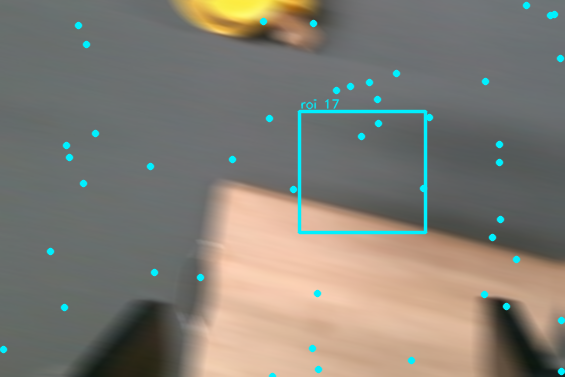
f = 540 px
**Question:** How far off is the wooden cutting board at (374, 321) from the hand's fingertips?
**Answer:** 371 mm away.

